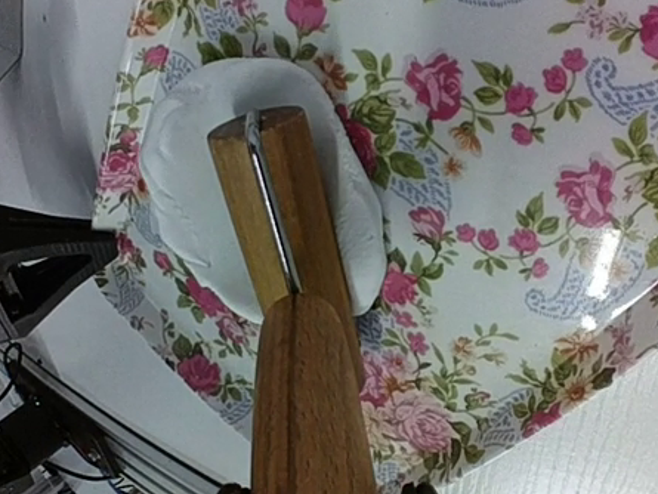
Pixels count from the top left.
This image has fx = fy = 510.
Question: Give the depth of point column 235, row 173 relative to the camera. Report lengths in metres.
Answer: 0.131 metres

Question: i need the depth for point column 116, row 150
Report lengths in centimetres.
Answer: 21.8 centimetres

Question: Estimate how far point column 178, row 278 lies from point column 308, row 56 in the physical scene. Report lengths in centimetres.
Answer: 13.8 centimetres

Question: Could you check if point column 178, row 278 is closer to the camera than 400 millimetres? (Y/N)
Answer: Y

